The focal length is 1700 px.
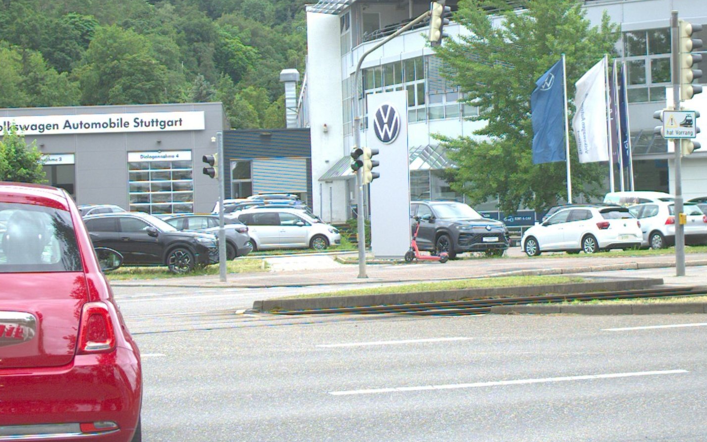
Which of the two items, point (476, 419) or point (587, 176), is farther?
point (587, 176)

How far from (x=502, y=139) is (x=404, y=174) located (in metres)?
34.3

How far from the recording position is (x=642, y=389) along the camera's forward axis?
1242 centimetres

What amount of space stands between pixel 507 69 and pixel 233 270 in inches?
1098

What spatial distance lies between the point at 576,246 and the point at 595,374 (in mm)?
36696

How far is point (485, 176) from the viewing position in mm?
70906

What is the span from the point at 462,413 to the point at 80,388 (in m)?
4.32

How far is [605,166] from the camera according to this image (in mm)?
70353

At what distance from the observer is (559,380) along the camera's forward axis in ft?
42.1

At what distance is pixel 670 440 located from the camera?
10146 mm

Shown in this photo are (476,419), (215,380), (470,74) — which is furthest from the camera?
(470,74)

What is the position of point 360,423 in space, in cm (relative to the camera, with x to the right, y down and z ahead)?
(4, 127, 1072)

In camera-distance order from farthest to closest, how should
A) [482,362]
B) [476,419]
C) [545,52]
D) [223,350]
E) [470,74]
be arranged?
[470,74] → [545,52] → [223,350] → [482,362] → [476,419]

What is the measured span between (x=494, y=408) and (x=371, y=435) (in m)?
1.29

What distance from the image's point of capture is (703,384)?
12808 mm

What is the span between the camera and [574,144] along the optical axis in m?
65.1

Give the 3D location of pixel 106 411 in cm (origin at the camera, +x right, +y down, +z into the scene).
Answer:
(-107, 82, 733)

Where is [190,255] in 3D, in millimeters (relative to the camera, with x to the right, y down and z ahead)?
(-4065, 850, 42292)

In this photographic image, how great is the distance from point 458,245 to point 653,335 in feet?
99.4

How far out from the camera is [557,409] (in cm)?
1125

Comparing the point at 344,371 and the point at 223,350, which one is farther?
the point at 223,350

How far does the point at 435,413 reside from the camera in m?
11.1

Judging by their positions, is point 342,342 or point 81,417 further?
point 342,342
